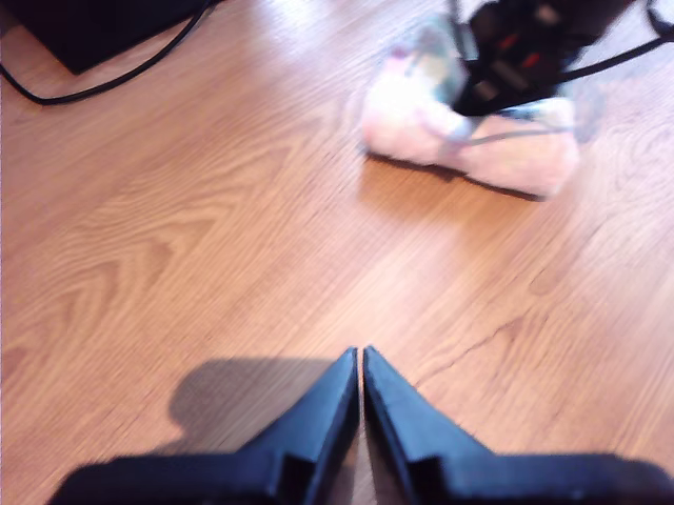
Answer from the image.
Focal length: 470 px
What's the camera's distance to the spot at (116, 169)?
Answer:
It's about 310 mm away.
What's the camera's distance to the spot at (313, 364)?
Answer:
It's about 246 mm away.
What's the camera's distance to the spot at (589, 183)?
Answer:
It's about 310 mm away.
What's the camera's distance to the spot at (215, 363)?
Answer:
It's about 246 mm away.
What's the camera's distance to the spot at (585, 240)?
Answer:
It's about 288 mm away.
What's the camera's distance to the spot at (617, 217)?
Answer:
It's about 297 mm away.
